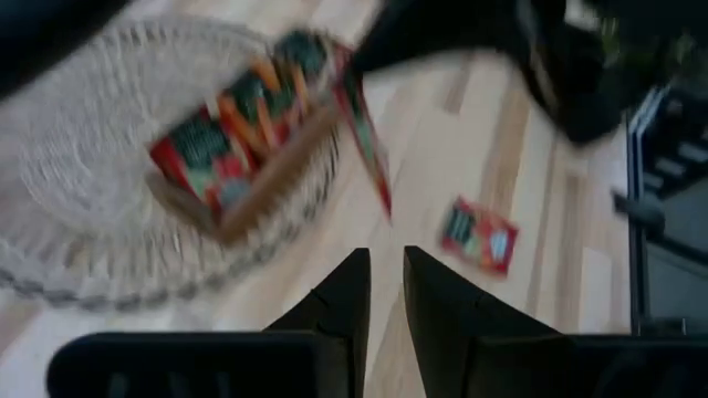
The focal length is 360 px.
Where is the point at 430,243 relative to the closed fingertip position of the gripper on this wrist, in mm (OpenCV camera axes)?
(66, 23, 257)

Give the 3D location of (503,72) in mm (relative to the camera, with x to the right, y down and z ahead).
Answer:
(217, -191, 522)

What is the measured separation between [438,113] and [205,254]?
12.69 inches

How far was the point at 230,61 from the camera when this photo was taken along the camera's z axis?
442mm

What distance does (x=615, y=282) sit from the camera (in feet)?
1.24

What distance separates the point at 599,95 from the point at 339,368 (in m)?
0.17

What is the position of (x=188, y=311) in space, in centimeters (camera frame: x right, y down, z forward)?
(-14.1, 9.2, 30.0)

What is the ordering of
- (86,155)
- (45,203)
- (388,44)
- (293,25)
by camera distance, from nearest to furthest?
(388,44) → (45,203) → (86,155) → (293,25)

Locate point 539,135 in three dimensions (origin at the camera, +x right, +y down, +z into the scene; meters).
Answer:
(0.241, -0.088, 0.469)

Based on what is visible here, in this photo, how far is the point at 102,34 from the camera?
428 mm

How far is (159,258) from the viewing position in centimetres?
31.5

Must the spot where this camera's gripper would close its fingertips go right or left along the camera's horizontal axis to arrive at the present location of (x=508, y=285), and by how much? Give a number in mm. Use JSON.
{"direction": "right", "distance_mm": 142}

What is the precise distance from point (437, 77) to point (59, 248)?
464 mm

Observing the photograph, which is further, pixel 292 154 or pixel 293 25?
pixel 293 25

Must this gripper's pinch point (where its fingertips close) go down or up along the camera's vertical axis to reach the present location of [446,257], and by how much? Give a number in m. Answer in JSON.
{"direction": "down", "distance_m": 0.036}

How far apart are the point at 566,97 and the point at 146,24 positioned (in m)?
0.49

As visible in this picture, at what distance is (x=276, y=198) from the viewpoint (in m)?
0.36

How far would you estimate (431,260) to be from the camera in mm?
94

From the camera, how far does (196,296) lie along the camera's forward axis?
305mm

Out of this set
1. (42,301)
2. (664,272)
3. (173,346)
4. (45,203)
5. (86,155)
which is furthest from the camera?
(664,272)

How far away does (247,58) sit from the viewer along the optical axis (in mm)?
450

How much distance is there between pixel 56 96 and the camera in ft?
1.24

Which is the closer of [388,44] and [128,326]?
[388,44]

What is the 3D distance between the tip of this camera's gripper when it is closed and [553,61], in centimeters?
12.2

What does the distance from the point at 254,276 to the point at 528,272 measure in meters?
0.27

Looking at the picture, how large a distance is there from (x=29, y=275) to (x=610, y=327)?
0.53 metres

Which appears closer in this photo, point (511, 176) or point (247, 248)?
point (247, 248)
